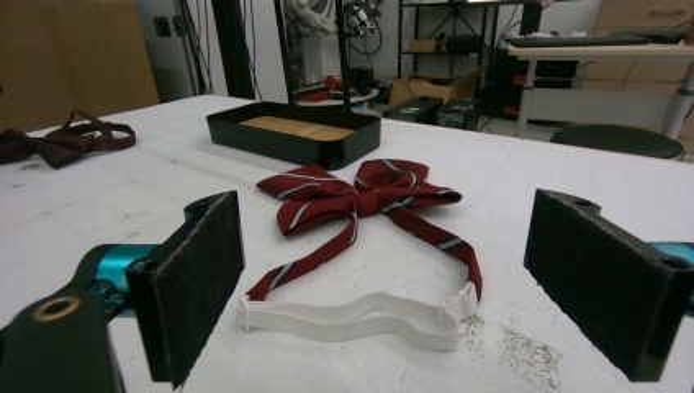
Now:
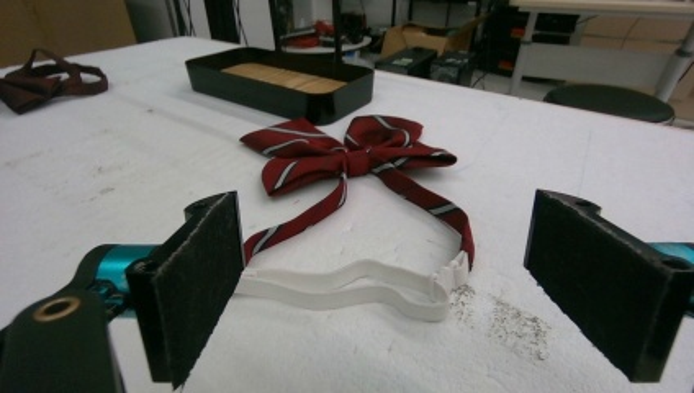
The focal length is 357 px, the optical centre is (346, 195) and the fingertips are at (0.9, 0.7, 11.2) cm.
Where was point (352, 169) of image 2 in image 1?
[362, 208]
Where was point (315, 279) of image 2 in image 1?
[328, 311]
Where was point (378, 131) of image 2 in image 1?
[386, 174]
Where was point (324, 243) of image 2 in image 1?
[337, 278]
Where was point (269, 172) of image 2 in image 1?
[283, 214]
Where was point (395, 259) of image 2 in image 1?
[405, 292]
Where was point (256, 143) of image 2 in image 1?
[271, 188]
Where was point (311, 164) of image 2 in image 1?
[323, 205]
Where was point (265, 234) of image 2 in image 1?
[281, 271]
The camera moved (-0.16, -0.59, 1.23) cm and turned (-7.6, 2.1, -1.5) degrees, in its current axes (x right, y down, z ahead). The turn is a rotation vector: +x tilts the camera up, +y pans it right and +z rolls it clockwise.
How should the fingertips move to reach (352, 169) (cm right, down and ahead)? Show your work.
In image 1: (362, 208)
Lens distortion: small
Corrected for the turn = (362, 208) rotated by (7.6, -2.1, 1.5) degrees = (349, 161)
Parallax in y = 161 − 169 = -8 px, too small to triangulate
Estimated depth ≈ 24.1 cm
Right of the camera = (x − centre x) × depth ÷ focal length = (352 − 346) × 24.1 ÷ 357 = 0.4 cm
Down from the camera = (y − centre y) × depth ÷ focal length = (169 − 195) × 24.1 ÷ 357 = -1.8 cm
Offset = (right, down, depth) − fingertips = (0.4, -1.8, 24.1) − (0.9, 0.7, 11.2) = (-0.5, -2.5, 12.9) cm
Between the fingers? no
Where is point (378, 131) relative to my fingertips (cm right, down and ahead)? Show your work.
In image 1: (386, 174)
Lens distortion: small
Corrected for the turn = (386, 174) rotated by (7.6, -2.1, 1.5) degrees = (375, 127)
Parallax in y = 127 − 131 = -4 px, too small to triangulate
Estimated depth ≈ 28.9 cm
Right of the camera = (x − centre x) × depth ÷ focal length = (378 − 346) × 28.9 ÷ 357 = 2.6 cm
Down from the camera = (y − centre y) × depth ÷ focal length = (131 − 195) × 28.9 ÷ 357 = -5.2 cm
Offset = (right, down, depth) − fingertips = (2.6, -5.2, 28.9) − (0.9, 0.7, 11.2) = (1.7, -5.9, 17.7) cm
Between the fingers? no
